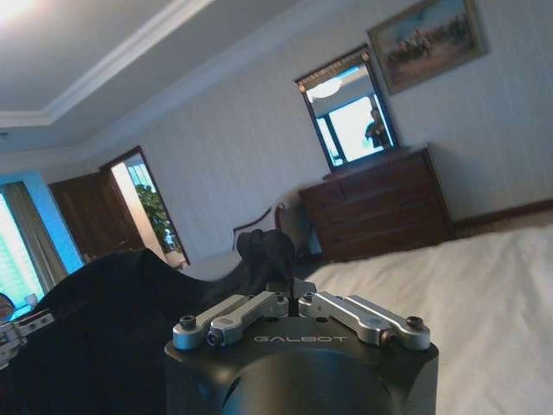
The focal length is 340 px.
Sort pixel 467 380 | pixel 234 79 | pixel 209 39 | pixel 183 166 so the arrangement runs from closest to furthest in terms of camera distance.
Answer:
pixel 467 380
pixel 209 39
pixel 234 79
pixel 183 166

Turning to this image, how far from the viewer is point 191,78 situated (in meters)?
3.796

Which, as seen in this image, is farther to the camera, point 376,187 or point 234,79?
point 234,79

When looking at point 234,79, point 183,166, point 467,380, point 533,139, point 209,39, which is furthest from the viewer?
point 183,166

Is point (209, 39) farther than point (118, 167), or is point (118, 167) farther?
point (118, 167)

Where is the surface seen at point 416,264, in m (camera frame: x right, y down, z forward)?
(0.557, 0.210, 1.304)

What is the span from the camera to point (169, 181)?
4438 millimetres

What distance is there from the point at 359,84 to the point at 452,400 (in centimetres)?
292.6

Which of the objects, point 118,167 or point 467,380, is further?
point 118,167

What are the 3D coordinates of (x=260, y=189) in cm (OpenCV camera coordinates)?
(-13.9, -22.9, 388.8)

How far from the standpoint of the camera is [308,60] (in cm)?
327.0

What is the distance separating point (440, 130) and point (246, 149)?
196.4cm

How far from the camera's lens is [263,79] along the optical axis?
138.26 inches

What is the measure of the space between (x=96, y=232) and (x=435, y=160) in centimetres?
420.0

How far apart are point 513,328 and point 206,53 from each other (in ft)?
11.212

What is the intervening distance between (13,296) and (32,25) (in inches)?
136.11

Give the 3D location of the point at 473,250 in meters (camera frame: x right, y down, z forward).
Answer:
(0.732, 0.148, 1.224)

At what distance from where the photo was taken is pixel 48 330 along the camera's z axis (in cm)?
31.8

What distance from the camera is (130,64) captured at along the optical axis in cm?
296.1

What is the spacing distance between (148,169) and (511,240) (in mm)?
4236

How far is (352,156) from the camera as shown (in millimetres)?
3321

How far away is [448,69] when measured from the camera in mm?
2819

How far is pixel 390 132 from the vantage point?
311.0cm
